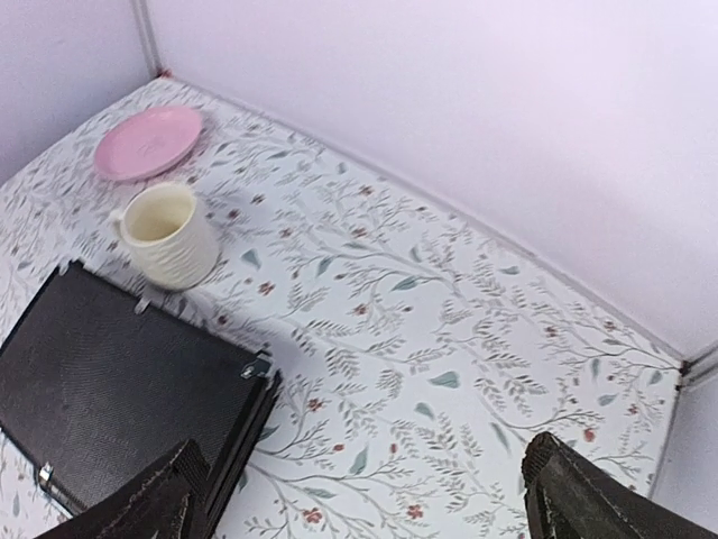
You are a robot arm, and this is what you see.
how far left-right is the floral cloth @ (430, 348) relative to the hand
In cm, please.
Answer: right by 7.2
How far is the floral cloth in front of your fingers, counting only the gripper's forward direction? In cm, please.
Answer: 25.1
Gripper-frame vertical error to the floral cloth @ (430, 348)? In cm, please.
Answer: down by 15.3
